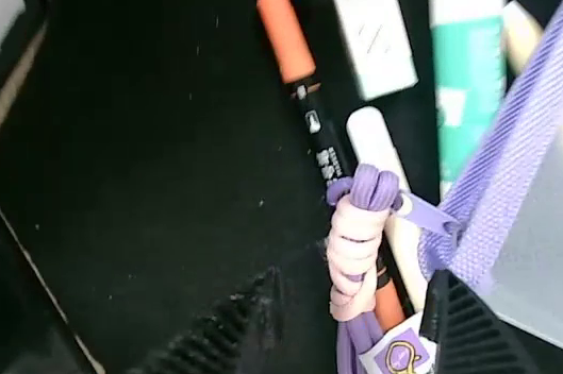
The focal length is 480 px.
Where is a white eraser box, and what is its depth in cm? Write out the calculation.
Position in the image: (371, 27)
Endpoints: (343, 37), (403, 21)
Apparent size = √((403 − 343)² + (37 − 21)²) = 62 px
Real size ≈ 1.7 cm
Distance = focal length × real size / apparent size = 480 × 1.7 / 62 = 13.2 cm
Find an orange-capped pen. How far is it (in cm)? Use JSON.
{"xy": [296, 62], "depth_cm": 14.0}
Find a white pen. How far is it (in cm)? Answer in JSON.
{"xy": [375, 143], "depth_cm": 15.0}
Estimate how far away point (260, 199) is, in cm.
16.1
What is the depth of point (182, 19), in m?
0.145
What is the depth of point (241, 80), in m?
0.150
